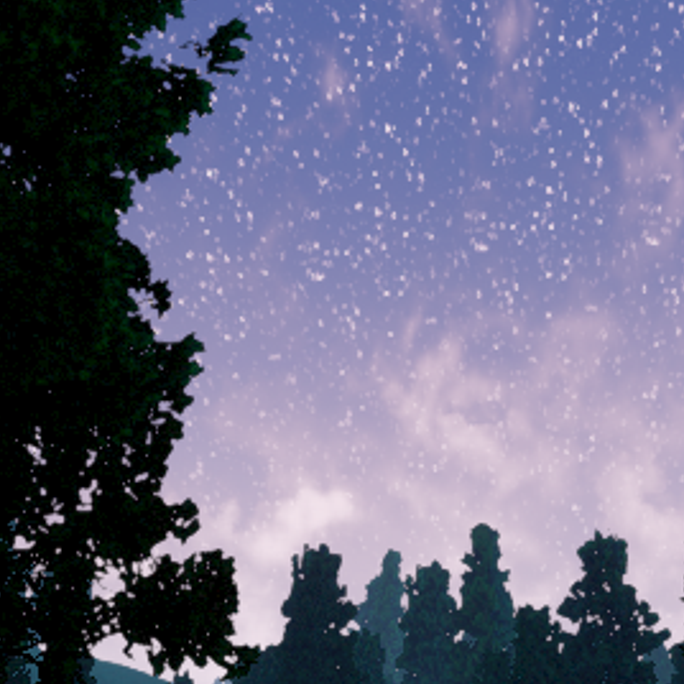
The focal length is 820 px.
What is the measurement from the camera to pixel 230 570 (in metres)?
24.0

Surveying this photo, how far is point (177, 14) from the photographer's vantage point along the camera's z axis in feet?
89.0

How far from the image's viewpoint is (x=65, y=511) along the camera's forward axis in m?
23.4

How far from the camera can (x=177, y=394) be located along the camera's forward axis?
24.5 metres

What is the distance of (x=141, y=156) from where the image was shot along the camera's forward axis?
1806 centimetres

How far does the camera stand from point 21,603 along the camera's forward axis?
21.8 meters

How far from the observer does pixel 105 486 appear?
24.2 meters
